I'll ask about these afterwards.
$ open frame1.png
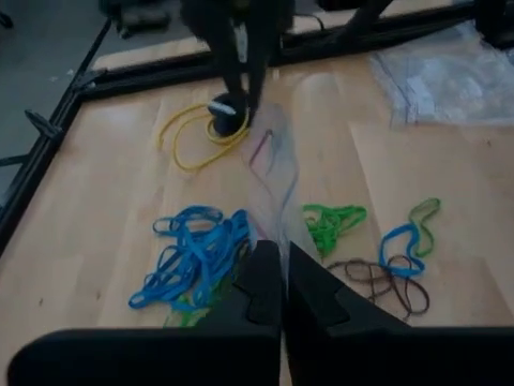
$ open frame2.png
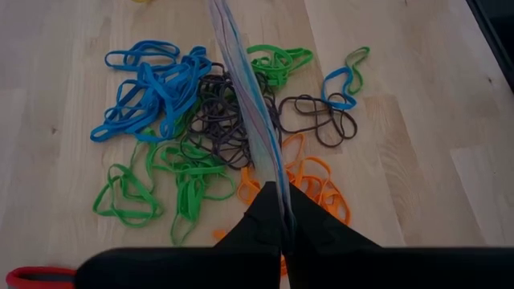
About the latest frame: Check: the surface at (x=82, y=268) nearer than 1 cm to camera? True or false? false
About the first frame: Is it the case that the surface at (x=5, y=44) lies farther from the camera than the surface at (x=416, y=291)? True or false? true
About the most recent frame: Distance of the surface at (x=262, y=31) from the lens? ~33.9 cm
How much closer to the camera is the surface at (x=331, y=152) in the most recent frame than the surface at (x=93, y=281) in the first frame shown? 10.0 cm
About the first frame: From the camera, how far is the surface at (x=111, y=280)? ~38.7 cm
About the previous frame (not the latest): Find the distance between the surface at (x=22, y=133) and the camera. ~207.6 cm
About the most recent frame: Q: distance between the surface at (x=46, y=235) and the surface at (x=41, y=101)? ~14.7 cm
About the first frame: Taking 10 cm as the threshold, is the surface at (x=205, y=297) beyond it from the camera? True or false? true
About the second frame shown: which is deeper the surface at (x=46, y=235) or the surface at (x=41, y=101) the surface at (x=41, y=101)
